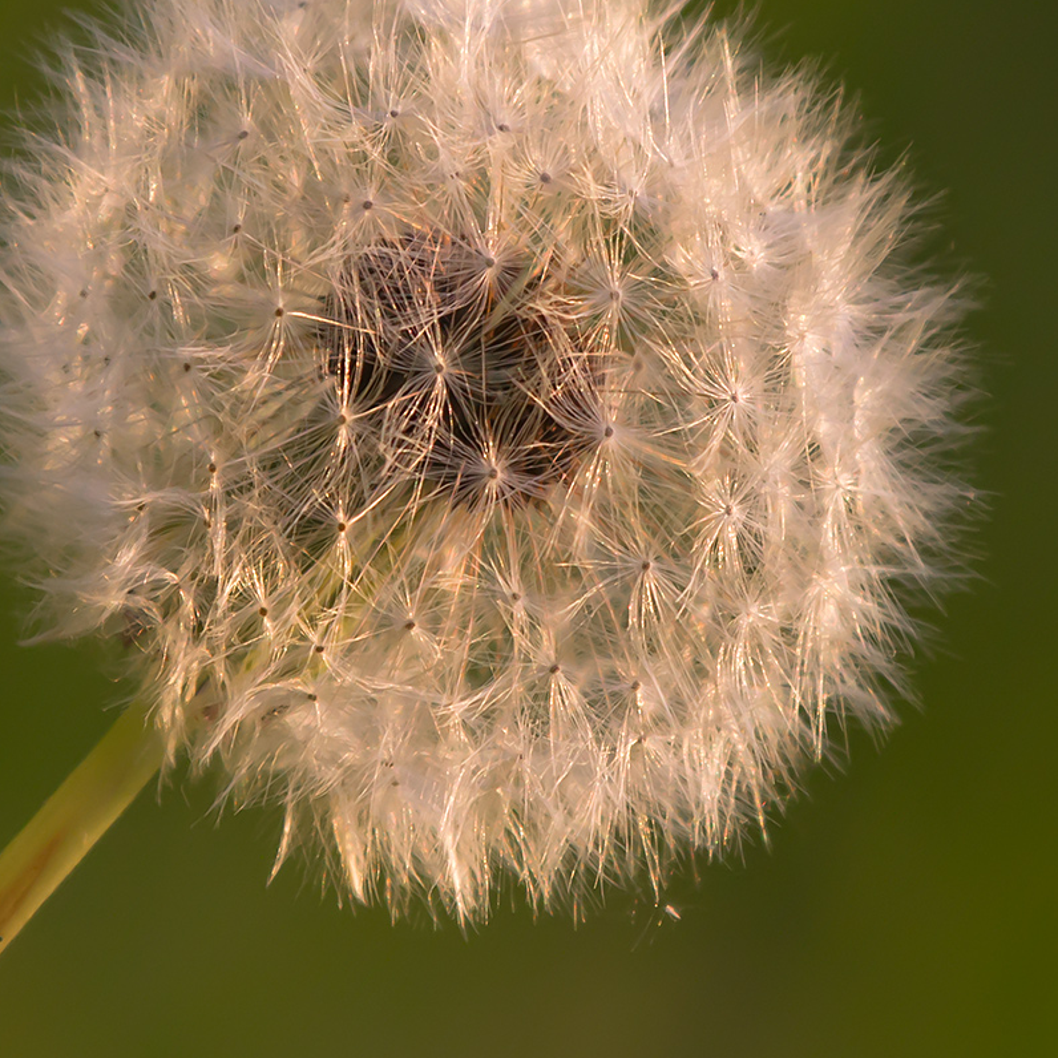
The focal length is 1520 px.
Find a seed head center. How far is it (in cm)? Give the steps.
Position in the image: (460, 364)
Edge pixels: (346, 261), (572, 468)
Span in the image = √((572 - 346)² + (468 - 261)²) = 306 px
Real span ≈ 1.3 cm
Depth = focal length · real span / span in the image = 1520 · 1.3 / 306 = 6.5 cm
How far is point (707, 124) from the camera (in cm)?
7.0
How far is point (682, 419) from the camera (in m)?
0.066
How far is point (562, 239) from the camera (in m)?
0.066
